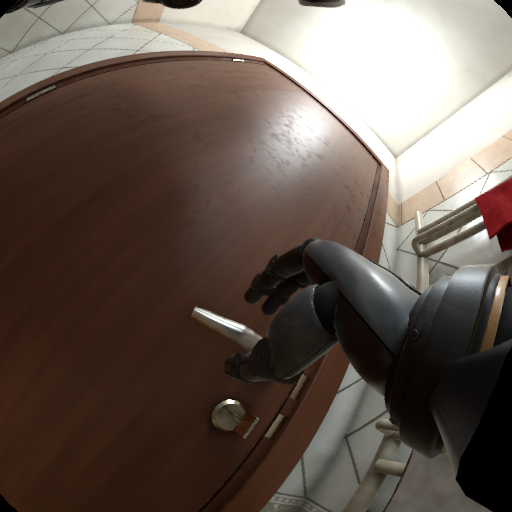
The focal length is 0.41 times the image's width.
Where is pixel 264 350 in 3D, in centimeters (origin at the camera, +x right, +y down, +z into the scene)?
(0.4, 4.9, 10.1)

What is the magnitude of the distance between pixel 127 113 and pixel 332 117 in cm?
92.2

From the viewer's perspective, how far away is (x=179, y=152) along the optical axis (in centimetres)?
32.0

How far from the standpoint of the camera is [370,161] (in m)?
0.82

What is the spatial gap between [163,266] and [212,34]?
5.065ft

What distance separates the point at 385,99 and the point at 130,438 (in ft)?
6.46

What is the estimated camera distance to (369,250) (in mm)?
468

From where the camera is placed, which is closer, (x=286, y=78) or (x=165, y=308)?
(x=165, y=308)

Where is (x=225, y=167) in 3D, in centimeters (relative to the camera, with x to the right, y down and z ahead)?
(-5.5, -16.0, 35.6)

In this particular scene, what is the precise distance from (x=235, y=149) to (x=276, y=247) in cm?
22.1

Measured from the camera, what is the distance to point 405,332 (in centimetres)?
4.8

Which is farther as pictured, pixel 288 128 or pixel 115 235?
pixel 288 128

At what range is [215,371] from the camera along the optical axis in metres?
0.23

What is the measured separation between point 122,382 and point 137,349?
0.147 feet

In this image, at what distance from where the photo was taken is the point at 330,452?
9.38 inches

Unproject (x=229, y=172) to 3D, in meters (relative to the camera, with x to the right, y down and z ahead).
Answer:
(-0.048, -0.150, 0.356)

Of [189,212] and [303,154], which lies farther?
[303,154]

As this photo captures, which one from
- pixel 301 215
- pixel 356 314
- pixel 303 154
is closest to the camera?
pixel 356 314

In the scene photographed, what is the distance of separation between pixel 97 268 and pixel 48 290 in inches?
2.91

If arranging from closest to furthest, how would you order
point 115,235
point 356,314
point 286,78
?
point 356,314 → point 115,235 → point 286,78

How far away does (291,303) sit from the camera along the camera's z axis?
92mm

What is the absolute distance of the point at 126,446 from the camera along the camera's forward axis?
0.446 feet

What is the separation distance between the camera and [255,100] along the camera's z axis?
530 mm
